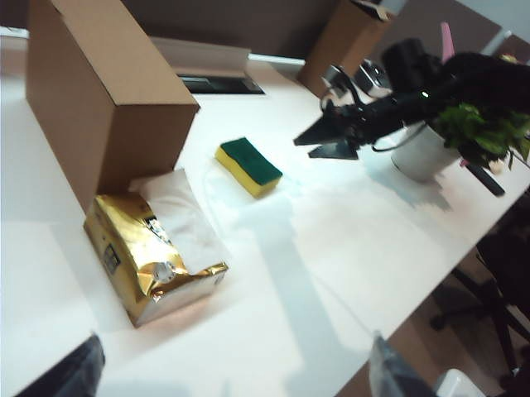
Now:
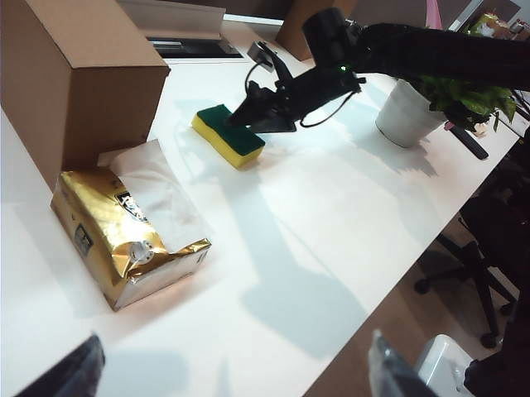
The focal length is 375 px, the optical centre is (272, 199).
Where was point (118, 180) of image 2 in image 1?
[146, 205]
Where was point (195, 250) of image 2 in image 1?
[213, 272]
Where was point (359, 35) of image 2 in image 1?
moved
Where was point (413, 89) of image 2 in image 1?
[428, 127]
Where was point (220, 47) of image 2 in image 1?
[244, 84]
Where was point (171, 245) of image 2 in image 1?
[191, 266]
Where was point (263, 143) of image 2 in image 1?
[281, 174]
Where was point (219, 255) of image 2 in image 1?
[235, 279]
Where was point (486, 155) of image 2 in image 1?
[502, 191]
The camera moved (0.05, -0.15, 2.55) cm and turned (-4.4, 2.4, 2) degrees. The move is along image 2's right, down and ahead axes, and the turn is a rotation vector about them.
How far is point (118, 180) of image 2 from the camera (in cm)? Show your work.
Match in image 1: (146, 205)
Lens distortion: small
Corrected for the turn = (146, 205) rotated by (4.4, -2.4, -2) degrees = (128, 181)
Shift in x = 128 - 118 = 10 px
Pixels from centre = 128 - 272 = -144 px
Depth = (focal length * move right - pixels from centre * move ahead) / shift = (375 * 0.05 - (-144) * 2.55) / 10 = (18.75 - (-367.2)) / 10 = 385.95 / 10 = 38.6 cm
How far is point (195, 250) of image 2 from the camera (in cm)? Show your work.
Match in image 1: (213, 272)
Lens distortion: small
Corrected for the turn = (213, 272) rotated by (4.4, -2.4, -2) degrees = (200, 245)
Shift in x = 200 - 195 = 5 px, too small to triangulate
Depth by eye: about 38.7 cm
